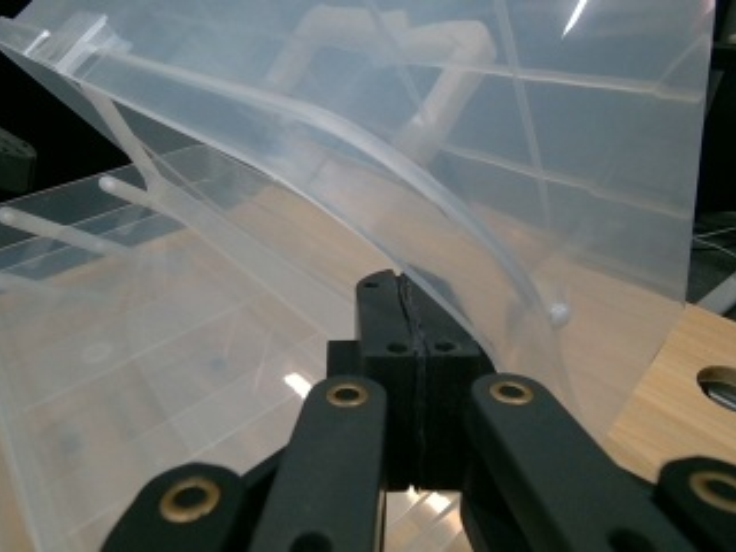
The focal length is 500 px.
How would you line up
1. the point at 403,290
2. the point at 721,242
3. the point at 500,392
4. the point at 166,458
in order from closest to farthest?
1. the point at 500,392
2. the point at 403,290
3. the point at 166,458
4. the point at 721,242

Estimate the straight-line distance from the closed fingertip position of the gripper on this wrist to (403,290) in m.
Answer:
0.004

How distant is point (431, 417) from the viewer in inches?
3.22

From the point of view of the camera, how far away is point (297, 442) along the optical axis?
61 millimetres

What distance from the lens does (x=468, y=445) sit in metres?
0.077

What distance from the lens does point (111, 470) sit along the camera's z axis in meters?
0.265

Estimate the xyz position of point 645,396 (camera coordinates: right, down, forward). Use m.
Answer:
(0.205, 0.090, 0.374)

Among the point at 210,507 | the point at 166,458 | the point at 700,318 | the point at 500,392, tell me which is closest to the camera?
the point at 210,507

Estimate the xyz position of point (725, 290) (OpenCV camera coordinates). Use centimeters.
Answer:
(104.1, 4.3, 147.1)

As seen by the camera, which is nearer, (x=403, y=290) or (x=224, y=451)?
(x=403, y=290)

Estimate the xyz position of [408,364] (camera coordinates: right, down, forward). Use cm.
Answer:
(0.6, 1.4, 8.1)

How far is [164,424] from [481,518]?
259 millimetres

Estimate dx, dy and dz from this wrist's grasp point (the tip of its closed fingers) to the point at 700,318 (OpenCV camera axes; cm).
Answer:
(28.6, 3.1, 33.2)

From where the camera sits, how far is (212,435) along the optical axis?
280mm

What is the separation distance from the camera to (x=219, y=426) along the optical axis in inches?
11.18

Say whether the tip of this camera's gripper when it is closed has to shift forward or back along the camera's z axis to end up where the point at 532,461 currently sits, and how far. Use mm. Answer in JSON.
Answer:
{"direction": "back", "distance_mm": 55}

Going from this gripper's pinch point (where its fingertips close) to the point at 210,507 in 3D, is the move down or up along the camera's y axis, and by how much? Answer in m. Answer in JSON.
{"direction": "down", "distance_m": 0.018}

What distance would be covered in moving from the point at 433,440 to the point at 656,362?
0.390 meters

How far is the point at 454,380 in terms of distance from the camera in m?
0.081

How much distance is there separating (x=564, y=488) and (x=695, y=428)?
1.209ft

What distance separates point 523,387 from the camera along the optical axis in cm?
7.2

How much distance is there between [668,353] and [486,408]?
414mm

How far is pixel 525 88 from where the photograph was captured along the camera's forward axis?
9.5 cm

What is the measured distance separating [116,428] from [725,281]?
1.719 meters

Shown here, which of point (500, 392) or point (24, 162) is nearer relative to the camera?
point (500, 392)
